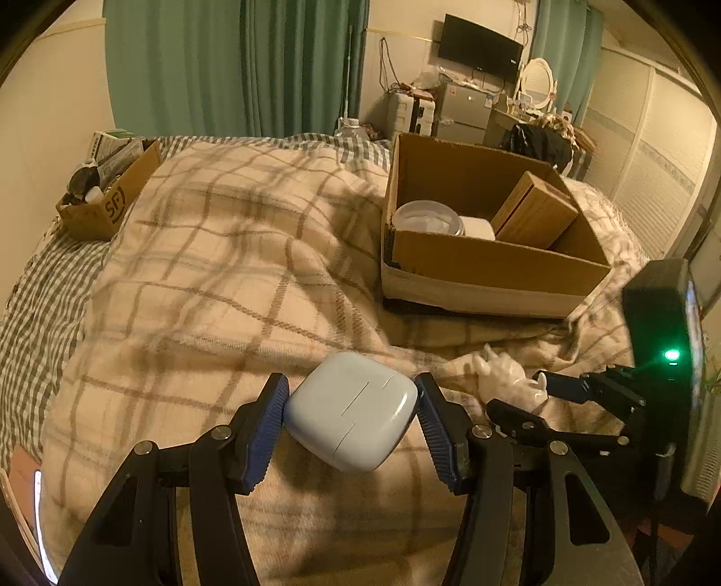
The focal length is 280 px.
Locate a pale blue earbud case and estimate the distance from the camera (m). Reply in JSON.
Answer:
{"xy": [350, 409], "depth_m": 0.099}

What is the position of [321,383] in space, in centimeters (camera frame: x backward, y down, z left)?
(-10.9, 3.0, 1.1)

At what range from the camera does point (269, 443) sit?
8.4 centimetres

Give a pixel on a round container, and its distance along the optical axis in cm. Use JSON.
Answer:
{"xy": [425, 217], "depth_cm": 23.0}

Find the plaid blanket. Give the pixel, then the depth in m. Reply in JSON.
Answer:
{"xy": [216, 271], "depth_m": 0.195}

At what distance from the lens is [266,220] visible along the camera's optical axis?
0.241 meters

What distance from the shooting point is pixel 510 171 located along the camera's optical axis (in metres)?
0.288

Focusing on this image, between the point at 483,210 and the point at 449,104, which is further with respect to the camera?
the point at 449,104

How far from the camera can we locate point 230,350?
142 millimetres

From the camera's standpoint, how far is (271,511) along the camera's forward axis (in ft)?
0.287

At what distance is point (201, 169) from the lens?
26.2 cm

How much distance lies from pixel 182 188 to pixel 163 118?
101.9 centimetres

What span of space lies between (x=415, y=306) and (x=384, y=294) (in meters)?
0.033

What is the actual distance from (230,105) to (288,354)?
2.075 meters

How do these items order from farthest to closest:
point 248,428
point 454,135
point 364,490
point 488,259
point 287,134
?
point 287,134 → point 454,135 → point 488,259 → point 364,490 → point 248,428

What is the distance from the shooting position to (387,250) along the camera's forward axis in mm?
210

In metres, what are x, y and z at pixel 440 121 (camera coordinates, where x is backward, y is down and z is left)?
(-1.567, -1.334, -0.644)

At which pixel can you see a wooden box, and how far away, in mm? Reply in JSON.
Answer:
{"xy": [533, 212], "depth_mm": 234}

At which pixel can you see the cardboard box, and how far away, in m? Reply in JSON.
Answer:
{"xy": [495, 262], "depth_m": 0.191}

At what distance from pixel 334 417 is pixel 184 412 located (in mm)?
79

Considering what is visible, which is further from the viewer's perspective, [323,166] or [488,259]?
[323,166]

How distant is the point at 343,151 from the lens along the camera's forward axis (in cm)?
42.9
